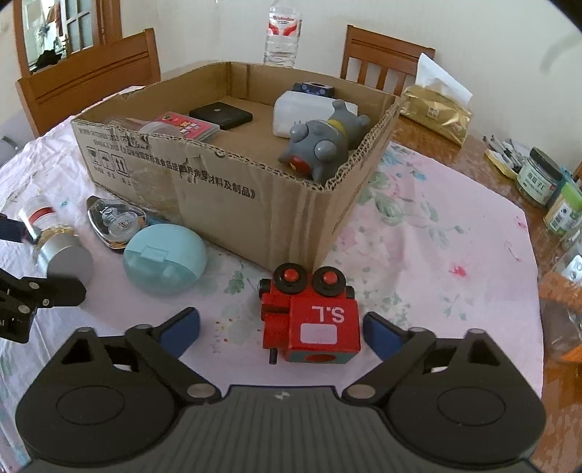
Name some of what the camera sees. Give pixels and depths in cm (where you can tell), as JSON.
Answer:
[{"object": "gold tissue pack", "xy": [436, 112], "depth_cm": 35.5}, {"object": "grey toy", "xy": [323, 141], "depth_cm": 18.8}, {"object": "water bottle", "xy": [281, 36]}, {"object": "red toy train", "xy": [317, 324], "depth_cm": 12.6}]

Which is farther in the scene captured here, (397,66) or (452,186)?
(397,66)

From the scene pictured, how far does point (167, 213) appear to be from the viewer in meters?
0.183

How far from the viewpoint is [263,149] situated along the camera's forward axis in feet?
0.831

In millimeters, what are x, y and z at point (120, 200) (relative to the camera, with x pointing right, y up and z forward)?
(-140, 43, 204)

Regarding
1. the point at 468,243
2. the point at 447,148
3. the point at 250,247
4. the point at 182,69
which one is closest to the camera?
the point at 250,247

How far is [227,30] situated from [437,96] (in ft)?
4.217

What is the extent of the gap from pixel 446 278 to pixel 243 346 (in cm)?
15.7

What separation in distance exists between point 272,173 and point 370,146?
0.247 ft

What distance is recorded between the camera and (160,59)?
135.0 cm

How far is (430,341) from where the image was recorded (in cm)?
7.6

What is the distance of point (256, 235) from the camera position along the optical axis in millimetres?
149

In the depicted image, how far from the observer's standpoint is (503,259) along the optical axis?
0.199 meters

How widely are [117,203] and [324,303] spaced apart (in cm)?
18.6

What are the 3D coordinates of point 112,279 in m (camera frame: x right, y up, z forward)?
(-0.118, -0.021, 0.162)

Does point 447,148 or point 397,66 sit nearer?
point 447,148

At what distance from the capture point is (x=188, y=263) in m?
0.154

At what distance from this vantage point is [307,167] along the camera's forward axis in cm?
20.2
